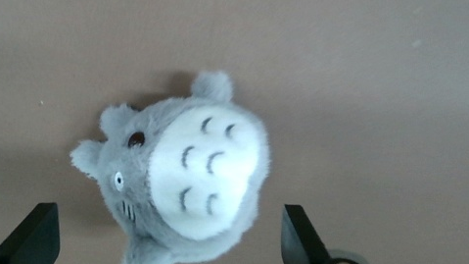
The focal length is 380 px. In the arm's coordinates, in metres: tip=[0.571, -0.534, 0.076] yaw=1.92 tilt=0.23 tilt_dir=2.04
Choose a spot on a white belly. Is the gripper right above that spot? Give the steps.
White belly: pixel (186, 172)
Spot straight below the gripper: (166, 217)
Gap right in the image ≈ 0.009 m
Gap up in the image ≈ 0.020 m
Image right, in the arm's axes = (cos(yaw), sin(yaw)) = (cos(1.92), sin(1.92)) = (-0.342, 0.940)
Image up, in the arm's axes = (-sin(yaw), cos(yaw)) = (-0.940, -0.342)
Move = gap right · image right + gap up · image up = 0.009 · (-0.342, 0.940) + 0.020 · (-0.940, -0.342) = (-0.022, 0.002) m
Goal = tip + move = (0.571, -0.534) + (-0.022, 0.002) = (0.549, -0.532) m
Distance to move = √((-0.022)² + 0.002²) = 0.022 m
Lined up (within 0.02 m)? 0.022 ≥ 0.02, so no
